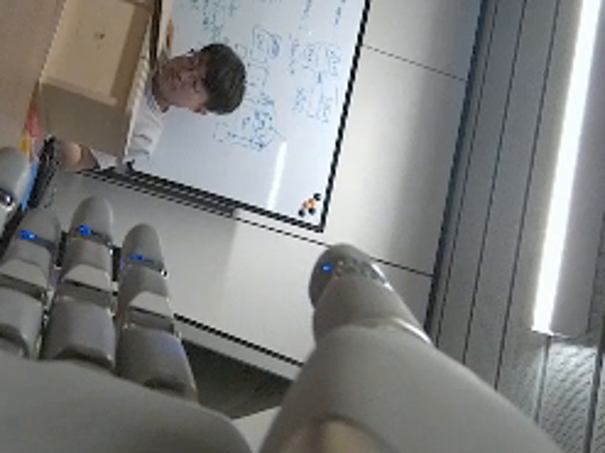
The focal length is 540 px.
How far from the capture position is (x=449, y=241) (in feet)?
8.531

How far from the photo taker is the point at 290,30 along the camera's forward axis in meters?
2.220

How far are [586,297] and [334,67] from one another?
1.158m

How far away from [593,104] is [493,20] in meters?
0.923

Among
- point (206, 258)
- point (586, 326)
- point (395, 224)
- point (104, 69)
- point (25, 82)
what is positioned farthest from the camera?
point (395, 224)

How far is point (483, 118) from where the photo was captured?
2.611 meters

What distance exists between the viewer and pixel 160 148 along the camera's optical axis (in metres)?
1.971

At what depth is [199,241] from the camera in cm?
219.0

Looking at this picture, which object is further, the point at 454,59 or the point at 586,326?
the point at 454,59

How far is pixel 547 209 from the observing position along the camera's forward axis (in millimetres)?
1974

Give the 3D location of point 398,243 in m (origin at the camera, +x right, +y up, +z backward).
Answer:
(0.396, -0.072, -2.562)

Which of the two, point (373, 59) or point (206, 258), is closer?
point (206, 258)

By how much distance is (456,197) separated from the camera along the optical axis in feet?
8.667

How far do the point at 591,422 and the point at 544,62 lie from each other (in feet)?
4.206

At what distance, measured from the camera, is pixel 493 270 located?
2.326 m

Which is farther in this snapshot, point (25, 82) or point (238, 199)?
point (238, 199)

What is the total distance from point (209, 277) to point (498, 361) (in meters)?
1.115

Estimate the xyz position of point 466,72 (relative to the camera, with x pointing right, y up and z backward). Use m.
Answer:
(0.729, 0.668, -2.765)

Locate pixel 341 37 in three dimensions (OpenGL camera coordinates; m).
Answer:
(0.136, 0.712, -2.305)

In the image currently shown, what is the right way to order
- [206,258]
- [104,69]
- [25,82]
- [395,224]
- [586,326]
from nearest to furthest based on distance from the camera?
[25,82] < [104,69] < [586,326] < [206,258] < [395,224]

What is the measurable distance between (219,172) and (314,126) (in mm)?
436

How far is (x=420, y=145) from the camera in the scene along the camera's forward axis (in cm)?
263.8

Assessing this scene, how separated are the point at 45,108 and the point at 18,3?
232 millimetres
